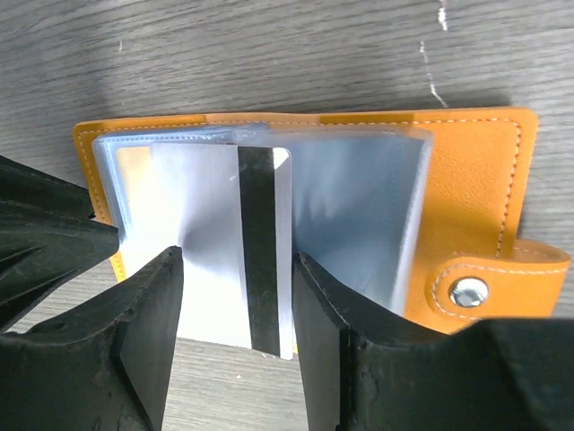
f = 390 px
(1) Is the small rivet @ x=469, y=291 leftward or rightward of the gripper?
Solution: Right.
